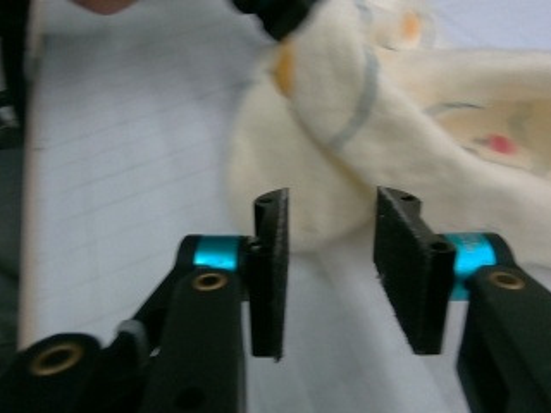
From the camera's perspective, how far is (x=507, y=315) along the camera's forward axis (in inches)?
2.24

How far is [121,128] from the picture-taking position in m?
0.225

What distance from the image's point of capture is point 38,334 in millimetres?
157

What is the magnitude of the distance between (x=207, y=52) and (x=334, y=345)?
8.32 inches

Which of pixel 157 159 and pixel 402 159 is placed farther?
pixel 157 159

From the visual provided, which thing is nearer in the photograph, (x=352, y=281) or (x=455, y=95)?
(x=352, y=281)

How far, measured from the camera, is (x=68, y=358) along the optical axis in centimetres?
5.5

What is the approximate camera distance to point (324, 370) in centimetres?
13.4

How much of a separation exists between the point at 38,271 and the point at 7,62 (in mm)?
185

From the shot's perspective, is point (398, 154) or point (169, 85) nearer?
point (398, 154)

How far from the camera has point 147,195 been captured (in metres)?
0.193

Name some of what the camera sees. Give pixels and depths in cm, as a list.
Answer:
- cloth (410, 147): 13.7 cm

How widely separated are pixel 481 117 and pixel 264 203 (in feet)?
0.439

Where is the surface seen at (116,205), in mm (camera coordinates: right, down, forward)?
(-80, 0, 192)

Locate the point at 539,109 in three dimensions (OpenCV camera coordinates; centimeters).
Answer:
(12.1, -4.4, 16.4)

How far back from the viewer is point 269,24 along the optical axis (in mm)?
176

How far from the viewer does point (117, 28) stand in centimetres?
29.5
